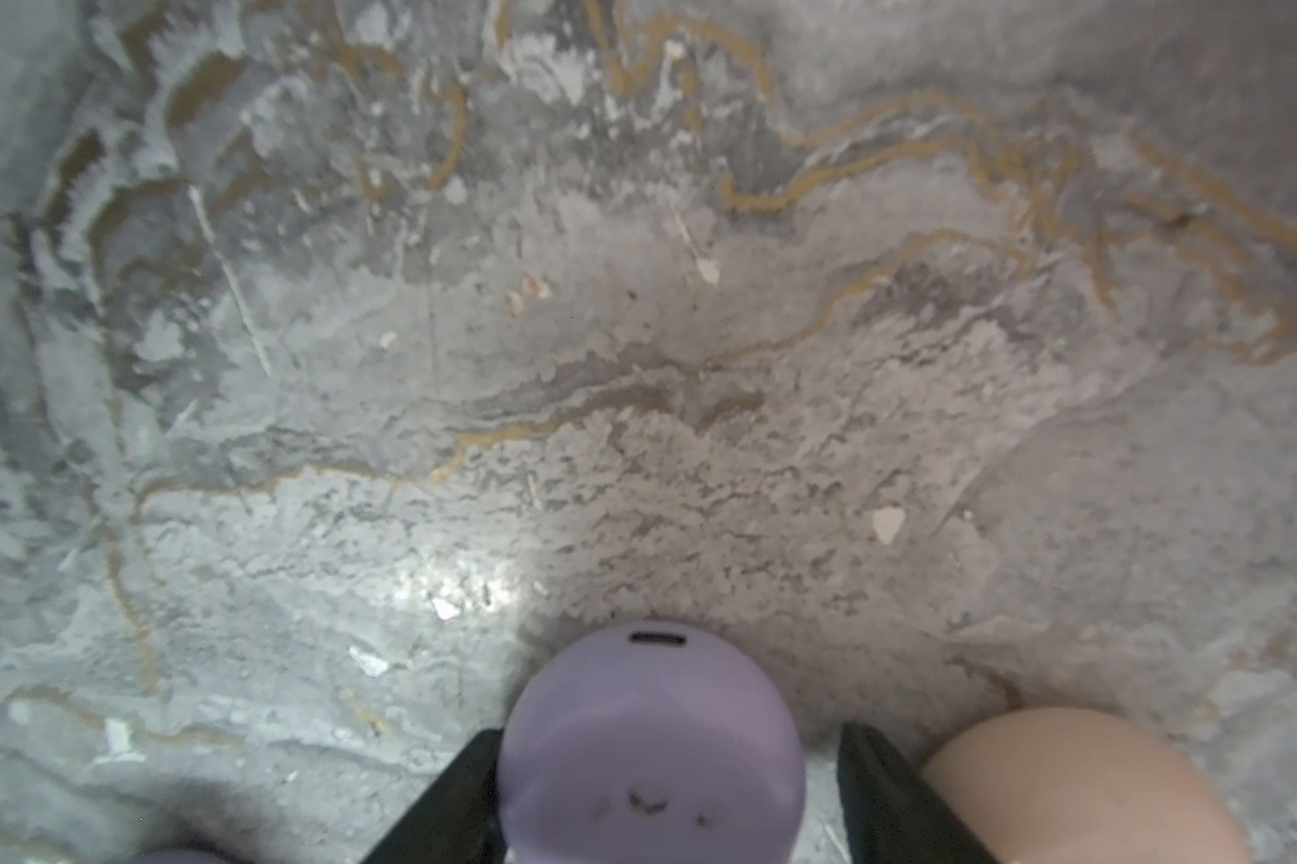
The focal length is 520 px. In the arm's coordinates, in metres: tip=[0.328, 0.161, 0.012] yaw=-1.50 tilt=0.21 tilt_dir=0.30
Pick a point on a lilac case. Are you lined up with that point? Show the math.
Lilac case: pixel (652, 774)
Where the gripper would land: (685, 755)
Gap right in the picture ~ -0.004 m
Gap up in the picture ~ 0.014 m (measured parallel to the ground, though from here the point appears below the landing spot)
Picture right, in the arm's axes = (cos(yaw), sin(yaw)) = (cos(-1.50), sin(-1.50)) = (0.071, -0.997)
Picture up, in the arm's axes = (-sin(yaw), cos(yaw)) = (0.997, 0.071)
Move = gap right * picture right + gap up * picture up = -0.004 * (0.071, -0.997) + 0.014 * (0.997, 0.071) = (0.014, 0.005) m
Goal = tip + move = (0.328, 0.161) + (0.014, 0.005) = (0.342, 0.166) m
Length of the move = sqrt(0.014**2 + 0.005**2) = 0.015 m
Lined up (within 0.02 m)? 0.015 < 0.02, so yes
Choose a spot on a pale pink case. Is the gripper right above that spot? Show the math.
Pale pink case: pixel (1087, 813)
Where the gripper would land: (685, 755)
Gap right in the picture ~ 0.059 m
Gap up in the picture ~ 0.009 m (measured parallel to the ground, though from here the point appears below the landing spot)
Picture right, in the arm's axes = (cos(yaw), sin(yaw)) = (cos(-1.50), sin(-1.50)) = (0.071, -0.997)
Picture up, in the arm's axes = (-sin(yaw), cos(yaw)) = (0.997, 0.071)
Move = gap right * picture right + gap up * picture up = 0.059 * (0.071, -0.997) + 0.009 * (0.997, 0.071) = (0.013, -0.058) m
Goal = tip + move = (0.328, 0.161) + (0.013, -0.058) = (0.341, 0.103) m
Length of the move = sqrt(0.013**2 + (-0.058)**2) = 0.059 m
Lined up (within 0.02 m)? 0.059 >= 0.02, so no
